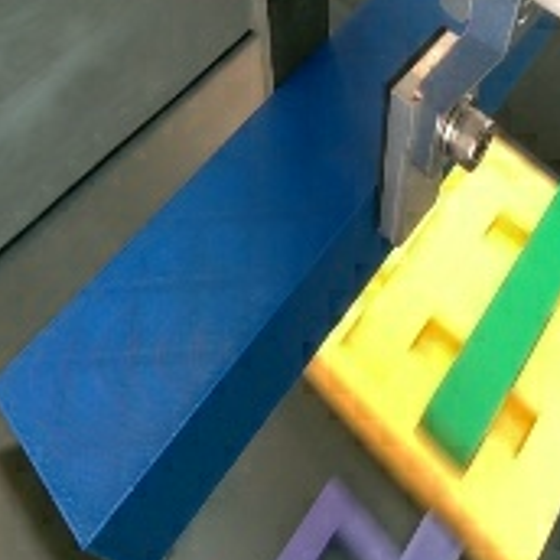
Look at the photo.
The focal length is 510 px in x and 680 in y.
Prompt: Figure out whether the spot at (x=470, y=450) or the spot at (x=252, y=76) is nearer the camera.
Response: spot at (x=470, y=450)

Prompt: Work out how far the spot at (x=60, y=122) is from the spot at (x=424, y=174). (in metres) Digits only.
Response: 0.47

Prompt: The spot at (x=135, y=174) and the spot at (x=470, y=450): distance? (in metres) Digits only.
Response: 0.37

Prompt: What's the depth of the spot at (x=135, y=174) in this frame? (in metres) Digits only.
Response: 0.52

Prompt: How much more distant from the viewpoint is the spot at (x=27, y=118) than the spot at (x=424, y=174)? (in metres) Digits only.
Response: 0.37

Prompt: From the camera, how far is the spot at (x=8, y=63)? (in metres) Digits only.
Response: 0.48

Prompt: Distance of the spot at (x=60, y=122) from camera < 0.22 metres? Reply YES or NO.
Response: NO

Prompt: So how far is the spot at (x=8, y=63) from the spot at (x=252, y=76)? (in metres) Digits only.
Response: 0.24

